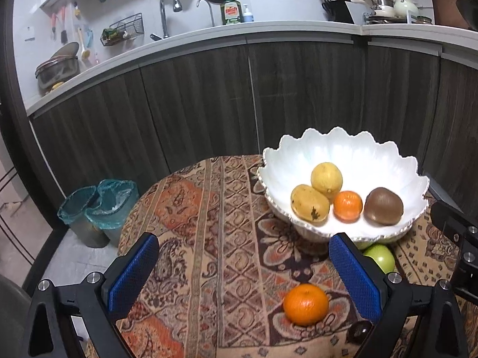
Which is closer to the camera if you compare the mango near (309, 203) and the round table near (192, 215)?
The mango, I think.

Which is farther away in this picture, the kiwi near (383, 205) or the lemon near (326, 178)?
The lemon is the more distant one.

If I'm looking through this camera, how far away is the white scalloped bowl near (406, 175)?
About 28.3 cm.

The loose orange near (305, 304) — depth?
Roughly 16.8 cm from the viewpoint.

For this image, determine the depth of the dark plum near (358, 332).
I'd say 14.0 cm.

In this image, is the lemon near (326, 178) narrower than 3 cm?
no

